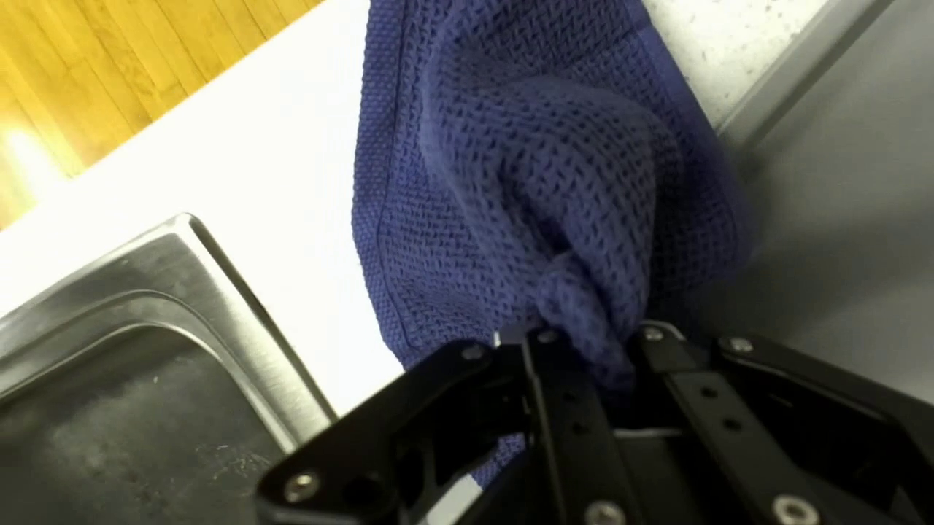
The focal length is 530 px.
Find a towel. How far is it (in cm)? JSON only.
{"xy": [540, 176], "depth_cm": 13.9}
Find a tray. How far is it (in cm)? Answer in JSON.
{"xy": [854, 168], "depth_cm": 21.0}
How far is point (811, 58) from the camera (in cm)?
19.6
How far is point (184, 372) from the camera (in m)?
0.474
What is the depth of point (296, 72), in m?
0.243
